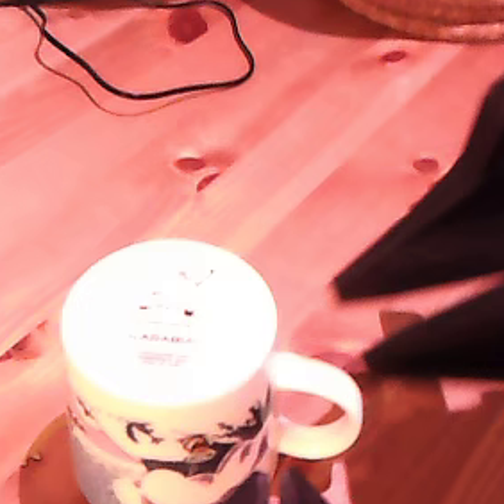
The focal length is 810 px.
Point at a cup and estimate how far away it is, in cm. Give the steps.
Pixel: (168, 326)
Opposite edges: (72, 439), (276, 325)
Size in pixels = sqrt((276 - 72)^2 + (439 - 325)^2) = 234 px
Physical size ≈ 8.2 cm
Depth = focal length * physical size / size in pixels = 810 * 8.2 / 234 = 28.4 cm
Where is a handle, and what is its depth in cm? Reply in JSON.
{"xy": [295, 372], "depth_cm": 27.0}
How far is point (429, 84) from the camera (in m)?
0.494
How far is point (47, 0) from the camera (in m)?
0.541
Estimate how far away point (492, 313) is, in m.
0.219
